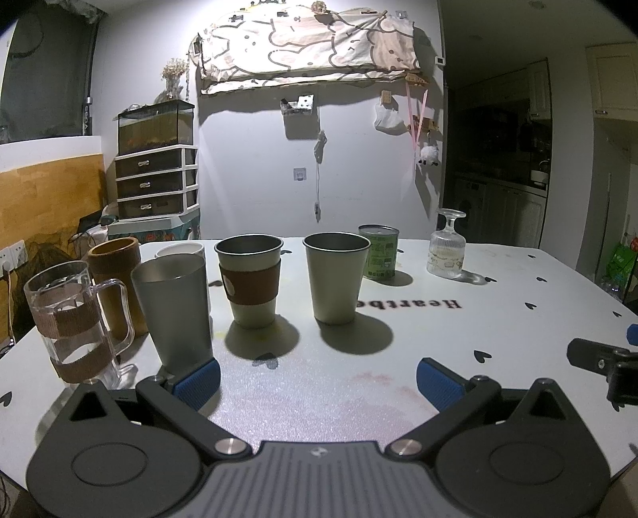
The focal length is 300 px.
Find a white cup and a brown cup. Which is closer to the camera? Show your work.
White cup: pixel (335, 256), depth: about 32.2 cm
Brown cup: pixel (111, 259), depth: about 27.8 cm
Compare the depths: 27.8 < 32.2
Answer: brown cup
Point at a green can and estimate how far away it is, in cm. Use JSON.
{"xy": [384, 238], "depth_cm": 47.2}
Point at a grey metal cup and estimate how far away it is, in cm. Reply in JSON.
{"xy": [171, 288], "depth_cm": 22.9}
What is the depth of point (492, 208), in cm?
229.6
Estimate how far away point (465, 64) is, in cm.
180.7
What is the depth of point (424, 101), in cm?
103.5
